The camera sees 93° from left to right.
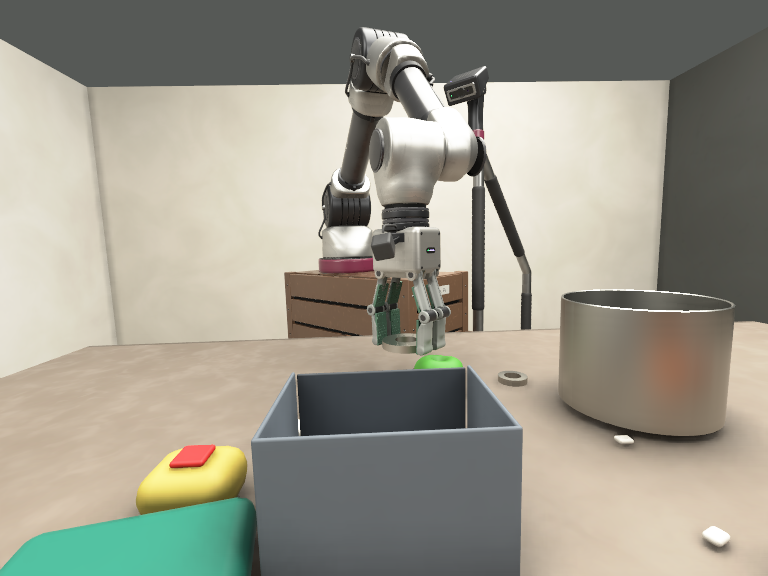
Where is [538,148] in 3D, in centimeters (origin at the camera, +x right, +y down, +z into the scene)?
(86.8, -78.4, 205.5)

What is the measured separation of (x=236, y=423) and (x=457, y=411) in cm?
24.6

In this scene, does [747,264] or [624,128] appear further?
[624,128]

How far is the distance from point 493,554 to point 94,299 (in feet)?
7.699

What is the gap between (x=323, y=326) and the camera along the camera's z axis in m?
1.037

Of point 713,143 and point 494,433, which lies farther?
point 713,143

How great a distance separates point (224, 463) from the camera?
10.39 inches

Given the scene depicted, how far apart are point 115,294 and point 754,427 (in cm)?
252.8

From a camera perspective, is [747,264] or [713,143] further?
[713,143]

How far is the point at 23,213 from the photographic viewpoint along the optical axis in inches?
60.82

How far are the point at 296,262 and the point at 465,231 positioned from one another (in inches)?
38.58

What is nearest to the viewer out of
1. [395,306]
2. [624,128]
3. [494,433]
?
[494,433]

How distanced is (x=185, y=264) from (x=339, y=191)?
145.9 cm

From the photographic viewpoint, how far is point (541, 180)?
6.814ft

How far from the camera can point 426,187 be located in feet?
1.505

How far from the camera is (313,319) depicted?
3.498ft

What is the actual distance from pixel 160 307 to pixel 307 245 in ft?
2.972

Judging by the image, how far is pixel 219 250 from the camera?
6.724 feet

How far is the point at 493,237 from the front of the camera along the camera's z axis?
2104 mm

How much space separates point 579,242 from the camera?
6.983 ft

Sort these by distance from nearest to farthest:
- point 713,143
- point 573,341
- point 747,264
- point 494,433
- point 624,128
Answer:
point 494,433 → point 573,341 → point 747,264 → point 713,143 → point 624,128

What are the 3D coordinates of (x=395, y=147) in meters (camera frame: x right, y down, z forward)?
(0.014, -0.167, 0.435)

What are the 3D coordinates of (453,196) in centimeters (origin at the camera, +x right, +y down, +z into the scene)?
(39.3, -51.7, 206.7)
